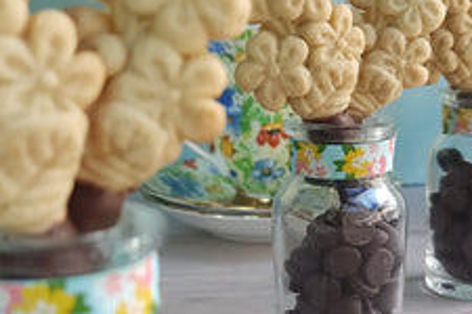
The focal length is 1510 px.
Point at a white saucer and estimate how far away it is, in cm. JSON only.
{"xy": [219, 218], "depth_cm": 63.4}
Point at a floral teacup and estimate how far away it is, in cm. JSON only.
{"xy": [231, 151], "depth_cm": 65.8}
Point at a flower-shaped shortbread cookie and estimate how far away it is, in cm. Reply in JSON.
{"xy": [152, 114], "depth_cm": 32.4}
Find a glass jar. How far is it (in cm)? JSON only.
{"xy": [338, 262], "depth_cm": 47.1}
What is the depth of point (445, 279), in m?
0.587
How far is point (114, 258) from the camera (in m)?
0.331
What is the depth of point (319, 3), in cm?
44.6
